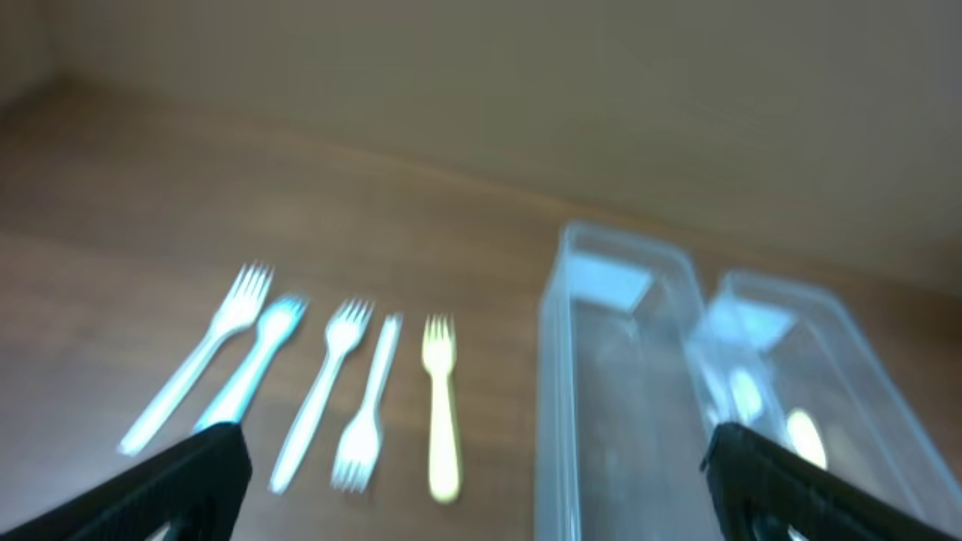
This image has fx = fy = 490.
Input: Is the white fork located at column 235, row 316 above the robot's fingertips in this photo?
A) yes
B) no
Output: A) yes
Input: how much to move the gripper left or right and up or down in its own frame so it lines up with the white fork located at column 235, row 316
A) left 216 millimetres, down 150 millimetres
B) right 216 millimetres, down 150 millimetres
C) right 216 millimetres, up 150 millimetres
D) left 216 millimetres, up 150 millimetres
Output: A) left 216 millimetres, down 150 millimetres
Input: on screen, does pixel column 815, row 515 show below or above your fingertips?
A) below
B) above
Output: A) below
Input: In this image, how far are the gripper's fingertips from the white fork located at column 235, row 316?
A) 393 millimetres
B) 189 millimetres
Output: A) 393 millimetres
